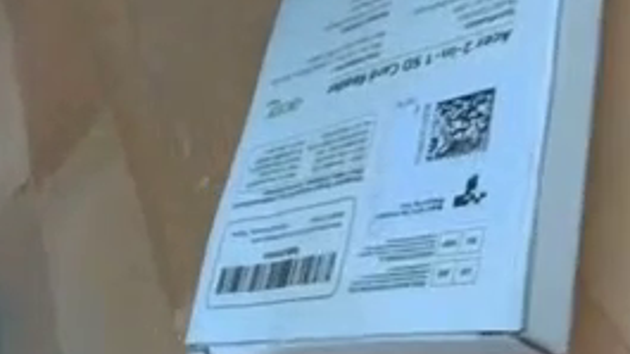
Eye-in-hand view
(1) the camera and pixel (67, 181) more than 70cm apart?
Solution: No
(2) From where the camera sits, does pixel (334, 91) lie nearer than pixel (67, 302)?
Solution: Yes
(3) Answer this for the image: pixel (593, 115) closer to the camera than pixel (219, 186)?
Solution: Yes
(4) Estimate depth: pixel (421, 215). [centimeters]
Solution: 14.1
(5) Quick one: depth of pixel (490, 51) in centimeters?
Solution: 14.8
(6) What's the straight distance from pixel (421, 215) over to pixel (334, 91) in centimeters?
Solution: 4.8
